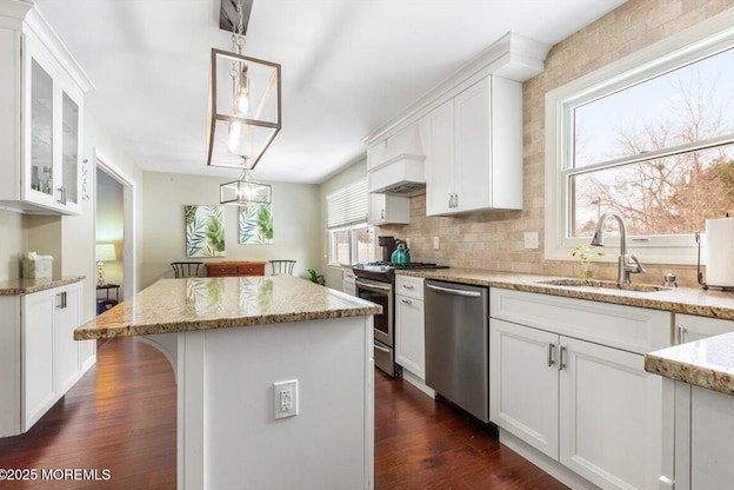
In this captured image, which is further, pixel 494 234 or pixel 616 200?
pixel 494 234

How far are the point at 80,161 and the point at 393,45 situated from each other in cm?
262

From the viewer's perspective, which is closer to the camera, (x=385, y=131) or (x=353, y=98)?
(x=353, y=98)

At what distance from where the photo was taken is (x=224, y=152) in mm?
4899

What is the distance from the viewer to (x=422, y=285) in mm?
2708

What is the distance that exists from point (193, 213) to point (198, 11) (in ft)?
15.8

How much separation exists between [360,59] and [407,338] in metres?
2.15

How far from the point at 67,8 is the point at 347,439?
2.69m

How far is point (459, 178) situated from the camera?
284 cm

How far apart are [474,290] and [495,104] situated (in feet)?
4.35

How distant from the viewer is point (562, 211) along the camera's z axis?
92.4 inches

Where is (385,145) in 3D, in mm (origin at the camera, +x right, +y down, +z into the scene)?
(203, -1096, 3969)

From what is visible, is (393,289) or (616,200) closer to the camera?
(616,200)

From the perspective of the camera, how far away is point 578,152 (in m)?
2.34

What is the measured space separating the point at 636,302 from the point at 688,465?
0.96 m

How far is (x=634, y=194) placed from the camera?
2.05 metres

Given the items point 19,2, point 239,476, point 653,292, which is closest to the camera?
point 239,476

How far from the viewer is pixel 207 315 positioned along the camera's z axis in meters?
1.17

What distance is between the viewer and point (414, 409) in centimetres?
249

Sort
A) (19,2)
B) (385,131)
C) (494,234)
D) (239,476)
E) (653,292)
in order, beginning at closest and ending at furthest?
1. (239,476)
2. (653,292)
3. (19,2)
4. (494,234)
5. (385,131)

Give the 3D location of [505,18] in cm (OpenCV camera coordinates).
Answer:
(81, -133, 211)

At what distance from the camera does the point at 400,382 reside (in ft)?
9.95

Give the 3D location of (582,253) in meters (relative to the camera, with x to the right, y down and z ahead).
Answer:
(1.25, 0.05, 2.07)
